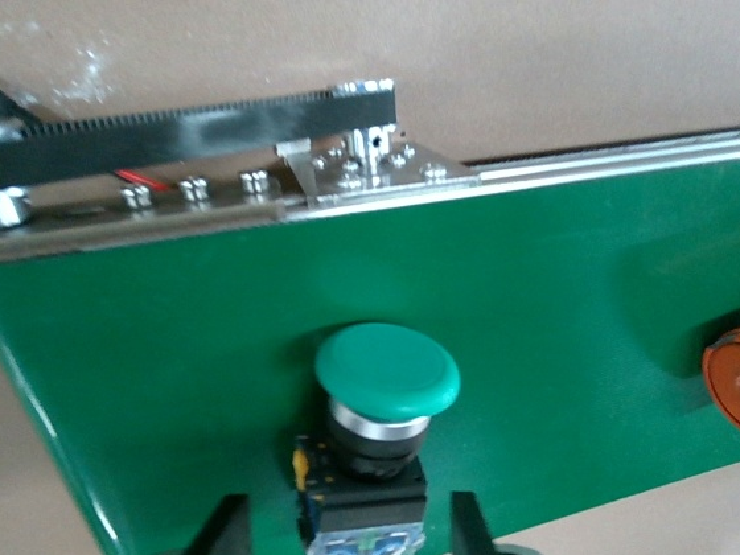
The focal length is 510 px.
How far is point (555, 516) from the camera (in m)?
0.22
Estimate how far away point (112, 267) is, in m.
0.12
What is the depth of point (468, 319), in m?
0.16
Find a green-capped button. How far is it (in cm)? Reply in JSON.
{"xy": [386, 370], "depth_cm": 13.8}
